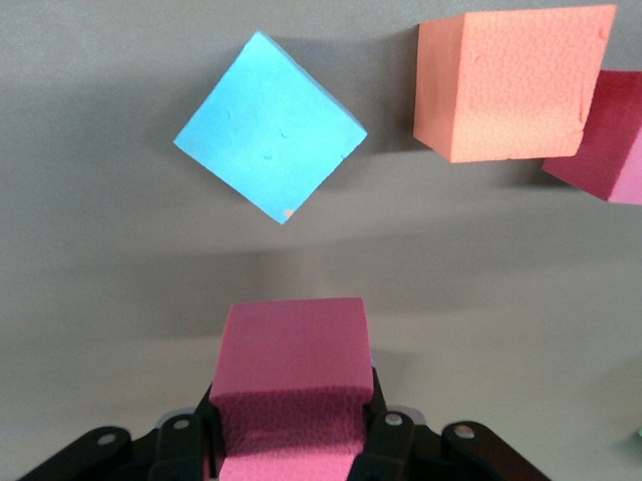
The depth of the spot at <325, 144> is 7 inches.
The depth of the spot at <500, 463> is 4 inches.
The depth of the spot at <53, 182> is 9 inches.
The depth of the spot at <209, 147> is 7 inches.
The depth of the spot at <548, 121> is 7 inches.
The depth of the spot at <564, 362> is 13 inches.
